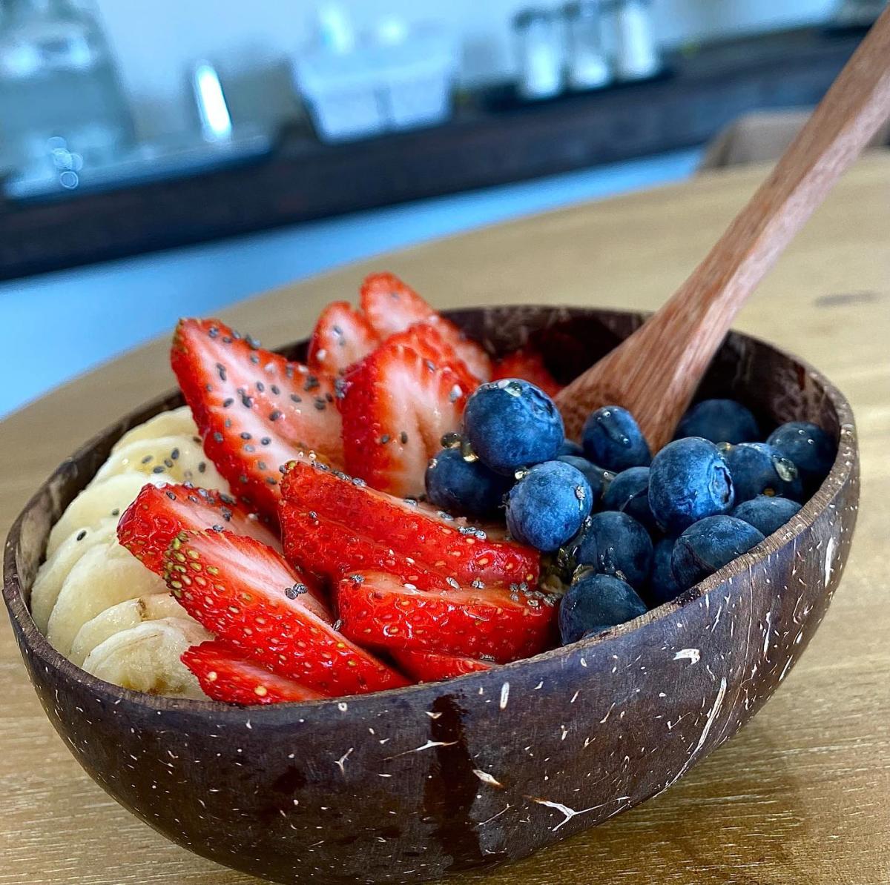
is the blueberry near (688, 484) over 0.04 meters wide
Nope.
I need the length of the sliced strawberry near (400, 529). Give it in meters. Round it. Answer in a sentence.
The longest visible dimension of the sliced strawberry near (400, 529) is 0.04 meters.
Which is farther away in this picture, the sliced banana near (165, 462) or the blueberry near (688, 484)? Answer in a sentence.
Of the sliced banana near (165, 462) and the blueberry near (688, 484), the camera is farther from the sliced banana.
